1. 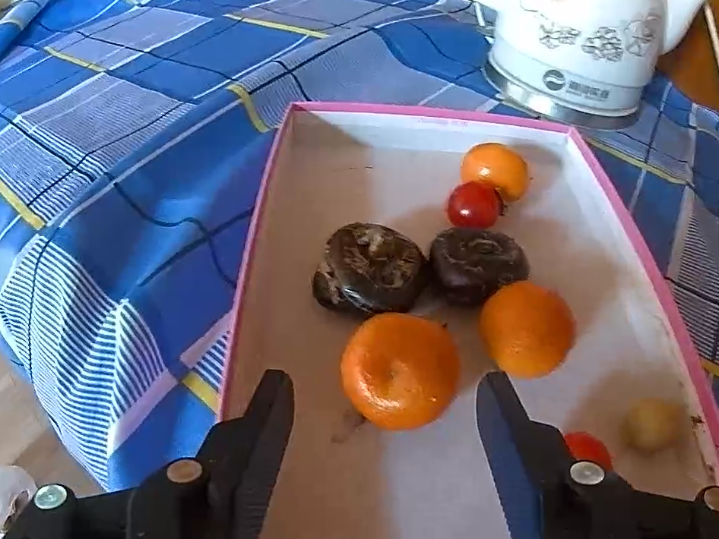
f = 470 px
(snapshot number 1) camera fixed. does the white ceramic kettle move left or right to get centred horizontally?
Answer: left
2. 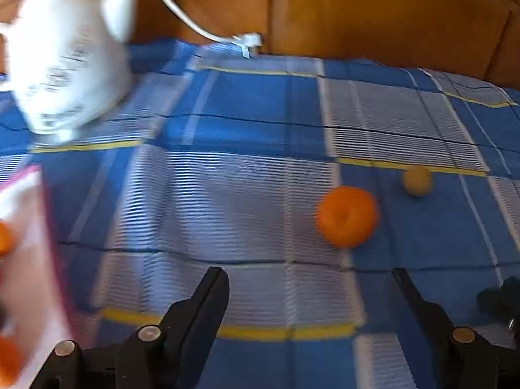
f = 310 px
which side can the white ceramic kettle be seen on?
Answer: left
